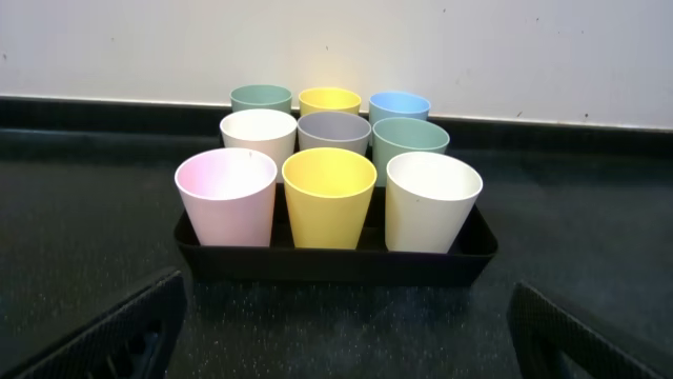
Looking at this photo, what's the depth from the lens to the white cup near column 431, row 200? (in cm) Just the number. 25.9
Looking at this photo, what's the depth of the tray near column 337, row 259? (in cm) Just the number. 27.6
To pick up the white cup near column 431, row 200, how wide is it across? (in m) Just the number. 0.071
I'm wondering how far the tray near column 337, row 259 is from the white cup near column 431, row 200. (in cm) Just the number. 8.8
